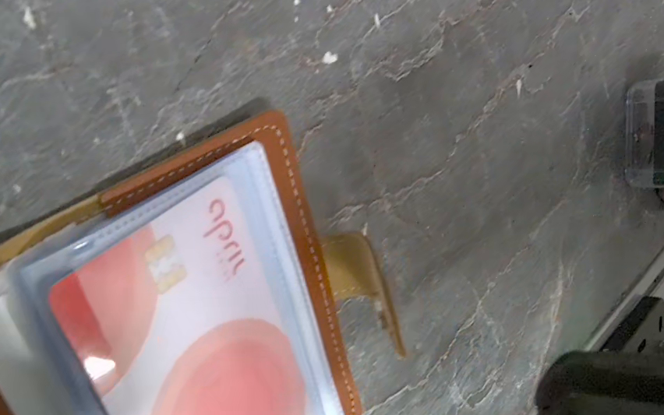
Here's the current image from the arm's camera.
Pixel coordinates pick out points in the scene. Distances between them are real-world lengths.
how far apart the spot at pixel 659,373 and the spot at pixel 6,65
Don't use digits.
Fourteen centimetres
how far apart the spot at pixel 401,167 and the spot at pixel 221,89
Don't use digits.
Eight centimetres
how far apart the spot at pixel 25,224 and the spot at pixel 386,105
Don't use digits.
Thirteen centimetres
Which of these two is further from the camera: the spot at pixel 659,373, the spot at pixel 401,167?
The spot at pixel 401,167
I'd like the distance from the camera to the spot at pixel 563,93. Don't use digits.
Thirty centimetres
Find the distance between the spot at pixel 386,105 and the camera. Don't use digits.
Twenty centimetres
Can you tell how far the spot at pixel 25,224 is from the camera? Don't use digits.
Ten centimetres
